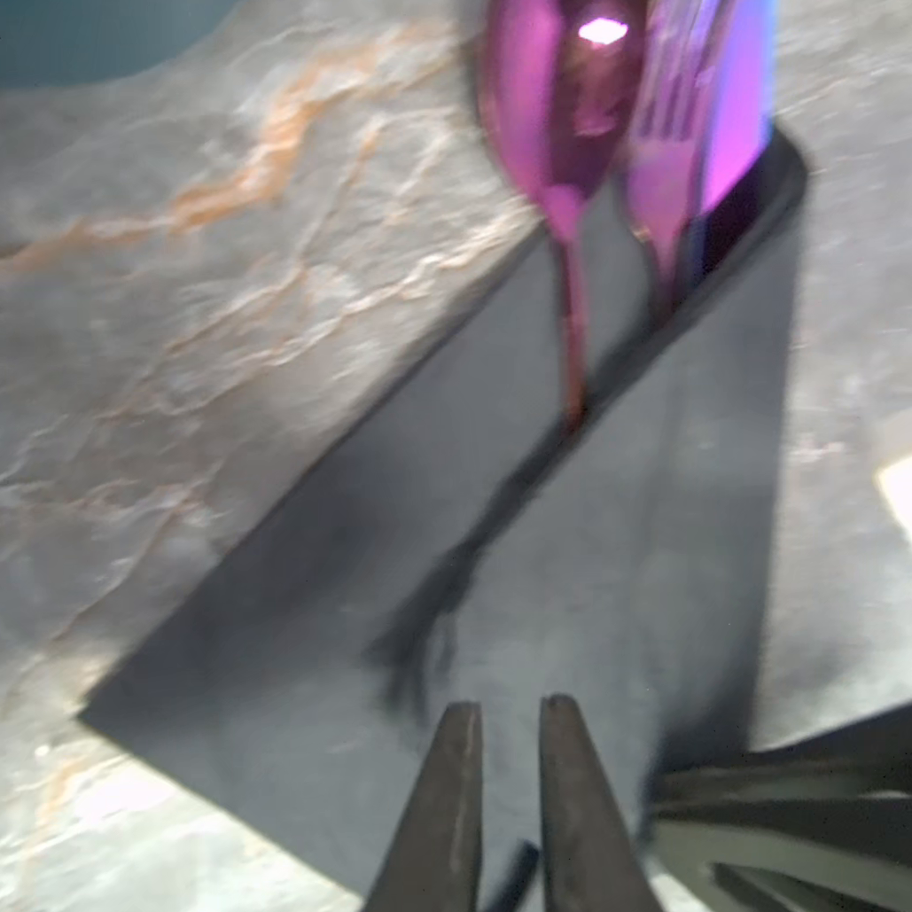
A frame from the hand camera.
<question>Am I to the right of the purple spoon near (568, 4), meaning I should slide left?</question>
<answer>No</answer>
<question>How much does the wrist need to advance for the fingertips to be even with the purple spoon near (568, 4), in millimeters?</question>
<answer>74</answer>
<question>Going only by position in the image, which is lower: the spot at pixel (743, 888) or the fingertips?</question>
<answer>The spot at pixel (743, 888)</answer>
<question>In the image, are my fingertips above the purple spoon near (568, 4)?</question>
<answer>No</answer>
